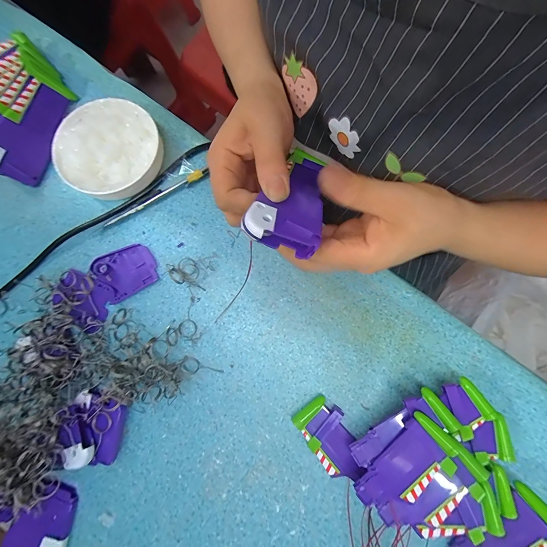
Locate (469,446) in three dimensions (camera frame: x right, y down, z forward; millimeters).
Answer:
(170, 150, 249)

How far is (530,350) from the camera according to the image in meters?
0.661

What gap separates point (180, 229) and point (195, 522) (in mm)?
284

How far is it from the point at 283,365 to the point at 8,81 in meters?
0.415

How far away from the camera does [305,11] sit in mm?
199

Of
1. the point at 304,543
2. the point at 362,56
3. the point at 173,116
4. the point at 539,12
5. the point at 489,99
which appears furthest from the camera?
the point at 173,116

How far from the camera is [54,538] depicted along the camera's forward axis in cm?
25.5

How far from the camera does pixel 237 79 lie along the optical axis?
0.257 metres

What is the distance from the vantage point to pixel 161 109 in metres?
0.331

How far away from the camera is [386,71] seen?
175 mm

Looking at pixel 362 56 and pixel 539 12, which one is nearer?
pixel 539 12

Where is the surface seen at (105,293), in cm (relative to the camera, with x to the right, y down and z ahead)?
(-17.2, 2.0, 29.4)

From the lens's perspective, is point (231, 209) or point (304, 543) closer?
point (231, 209)

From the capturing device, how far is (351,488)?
267mm

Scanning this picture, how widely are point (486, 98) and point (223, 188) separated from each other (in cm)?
17.0

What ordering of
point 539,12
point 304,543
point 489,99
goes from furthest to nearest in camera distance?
point 304,543, point 489,99, point 539,12

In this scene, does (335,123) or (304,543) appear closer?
(335,123)

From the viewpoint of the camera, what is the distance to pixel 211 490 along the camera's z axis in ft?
0.888

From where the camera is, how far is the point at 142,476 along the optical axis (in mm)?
273

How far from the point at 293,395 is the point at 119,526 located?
20.0 cm

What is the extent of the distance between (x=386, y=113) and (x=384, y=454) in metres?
0.267

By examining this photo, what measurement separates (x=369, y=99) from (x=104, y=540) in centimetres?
43.3

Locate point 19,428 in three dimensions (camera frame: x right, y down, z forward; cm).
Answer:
(-21.6, 13.2, 24.4)
